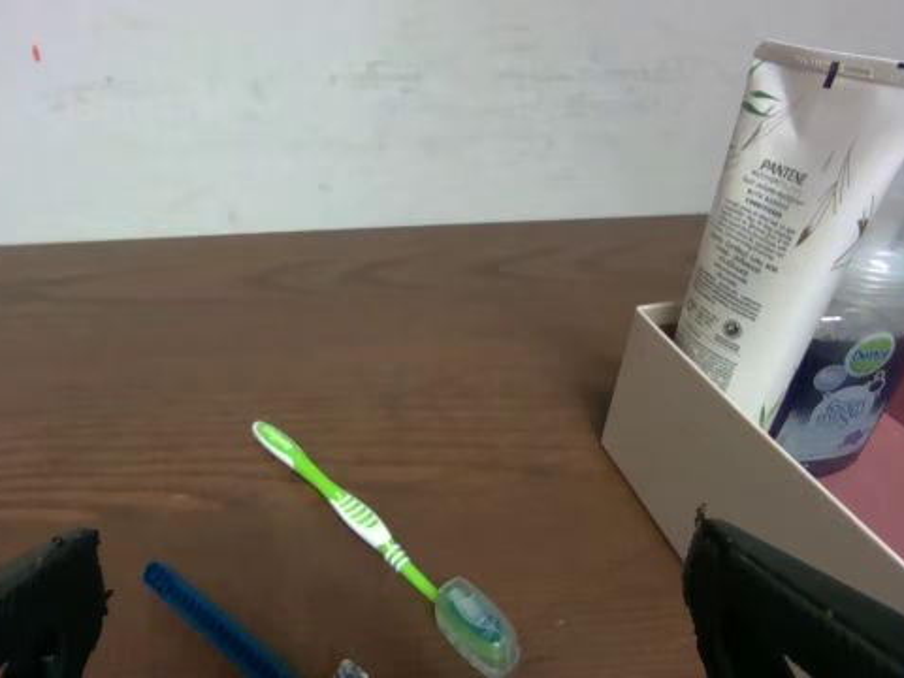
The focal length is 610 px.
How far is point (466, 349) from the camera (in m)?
0.433
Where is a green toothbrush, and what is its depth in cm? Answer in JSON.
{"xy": [473, 622], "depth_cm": 23.7}
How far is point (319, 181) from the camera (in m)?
0.578
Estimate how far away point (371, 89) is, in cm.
53.8
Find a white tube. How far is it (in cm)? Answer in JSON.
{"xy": [837, 106], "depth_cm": 20.7}
